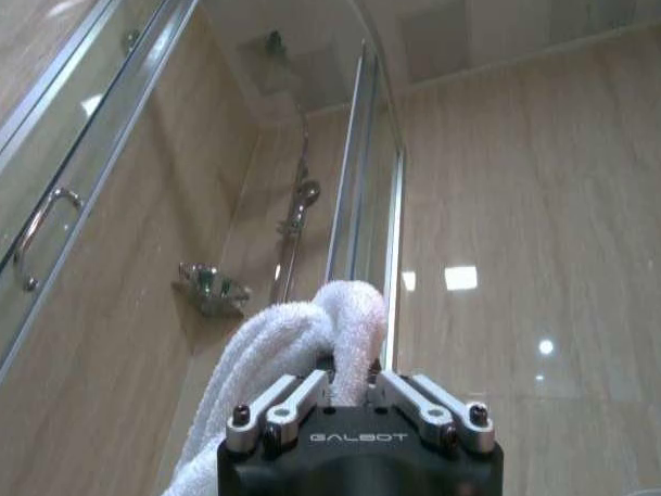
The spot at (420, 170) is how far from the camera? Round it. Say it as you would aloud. one hundred forty-nine centimetres
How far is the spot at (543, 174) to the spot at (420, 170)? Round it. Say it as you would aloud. forty-five centimetres
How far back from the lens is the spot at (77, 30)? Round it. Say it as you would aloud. one hundred eleven centimetres
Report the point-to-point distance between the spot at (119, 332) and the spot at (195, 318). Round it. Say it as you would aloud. thirty-four centimetres
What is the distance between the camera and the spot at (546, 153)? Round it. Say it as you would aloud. one hundred thirty-two centimetres
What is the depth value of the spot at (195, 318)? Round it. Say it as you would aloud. one hundred forty-eight centimetres
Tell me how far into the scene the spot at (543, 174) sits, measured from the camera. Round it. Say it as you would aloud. one hundred twenty-nine centimetres
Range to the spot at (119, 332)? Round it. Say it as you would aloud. one hundred sixteen centimetres
